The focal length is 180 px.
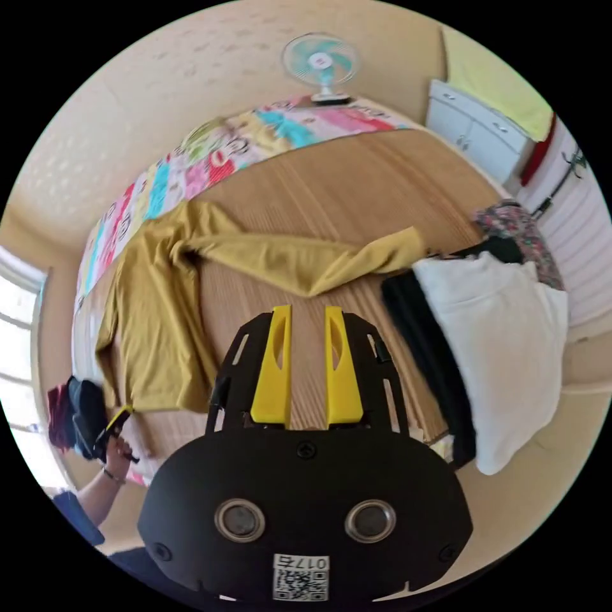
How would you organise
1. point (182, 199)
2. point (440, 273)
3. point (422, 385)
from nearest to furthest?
point (440, 273) < point (422, 385) < point (182, 199)

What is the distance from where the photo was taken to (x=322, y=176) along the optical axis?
1.274 ft

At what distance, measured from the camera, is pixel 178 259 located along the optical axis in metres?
0.368

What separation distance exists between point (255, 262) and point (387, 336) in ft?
0.907

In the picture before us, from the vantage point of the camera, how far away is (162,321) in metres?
0.351

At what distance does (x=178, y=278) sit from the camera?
375 mm

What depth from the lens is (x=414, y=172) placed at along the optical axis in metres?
0.353

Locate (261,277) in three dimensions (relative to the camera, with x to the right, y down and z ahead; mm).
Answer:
(-86, -67, 336)

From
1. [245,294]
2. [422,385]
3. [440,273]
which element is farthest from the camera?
[245,294]

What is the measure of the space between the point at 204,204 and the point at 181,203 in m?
0.155

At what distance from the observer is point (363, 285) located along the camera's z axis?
30.2cm

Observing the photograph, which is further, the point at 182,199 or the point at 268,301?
the point at 182,199

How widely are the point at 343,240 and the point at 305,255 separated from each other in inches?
3.29

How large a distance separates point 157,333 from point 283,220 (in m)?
0.405

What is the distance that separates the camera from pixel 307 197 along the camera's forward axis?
0.376 meters

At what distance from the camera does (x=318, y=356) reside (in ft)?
0.952

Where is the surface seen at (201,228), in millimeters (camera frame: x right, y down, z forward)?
(-287, -232, 415)

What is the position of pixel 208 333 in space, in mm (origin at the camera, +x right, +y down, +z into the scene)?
(-203, 44, 338)

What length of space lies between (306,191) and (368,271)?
0.875ft

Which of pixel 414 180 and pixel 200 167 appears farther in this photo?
pixel 200 167

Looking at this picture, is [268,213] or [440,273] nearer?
[440,273]

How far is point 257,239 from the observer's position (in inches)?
13.70

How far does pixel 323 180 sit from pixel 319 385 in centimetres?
47.1
